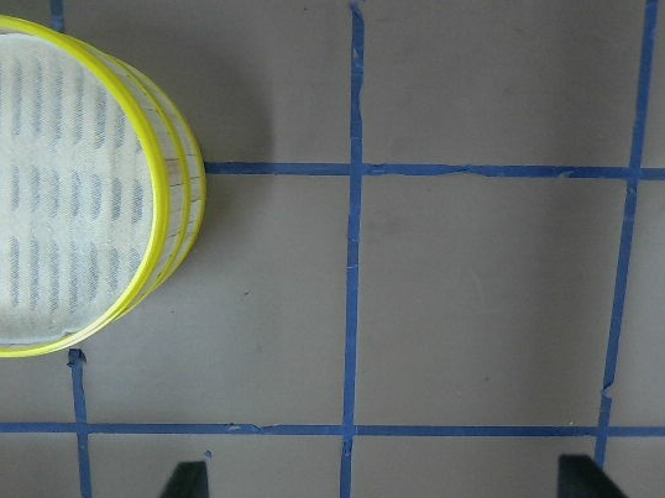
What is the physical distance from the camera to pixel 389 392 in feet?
1.693

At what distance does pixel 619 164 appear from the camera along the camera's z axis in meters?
0.484

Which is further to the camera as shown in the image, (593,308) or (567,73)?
(593,308)

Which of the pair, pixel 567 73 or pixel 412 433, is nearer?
pixel 567 73

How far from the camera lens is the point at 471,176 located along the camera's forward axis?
1.592ft

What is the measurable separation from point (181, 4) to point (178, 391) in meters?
0.327

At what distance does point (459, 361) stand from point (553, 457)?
5.20 inches

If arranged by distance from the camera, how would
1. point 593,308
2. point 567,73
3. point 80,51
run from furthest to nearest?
1. point 593,308
2. point 567,73
3. point 80,51

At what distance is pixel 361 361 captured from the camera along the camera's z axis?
51.1 centimetres

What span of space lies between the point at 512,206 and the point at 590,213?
0.067 meters

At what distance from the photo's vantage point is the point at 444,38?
0.467 meters

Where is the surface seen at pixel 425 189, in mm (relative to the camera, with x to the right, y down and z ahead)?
(79, -50, 487)

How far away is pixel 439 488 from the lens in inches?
20.93

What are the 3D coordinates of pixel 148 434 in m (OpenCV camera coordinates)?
(-0.168, 0.169, 0.520)

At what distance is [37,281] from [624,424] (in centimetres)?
51.1

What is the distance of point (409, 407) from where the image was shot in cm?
51.8

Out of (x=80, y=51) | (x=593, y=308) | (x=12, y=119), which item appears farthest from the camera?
(x=593, y=308)

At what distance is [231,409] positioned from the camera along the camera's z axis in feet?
1.695

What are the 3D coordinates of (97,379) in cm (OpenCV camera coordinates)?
(-21.0, 11.7, 51.0)

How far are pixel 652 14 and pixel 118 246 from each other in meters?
0.452

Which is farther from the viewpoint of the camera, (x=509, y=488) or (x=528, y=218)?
(x=509, y=488)

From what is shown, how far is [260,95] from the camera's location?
47.3cm

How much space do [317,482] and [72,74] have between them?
15.61 inches
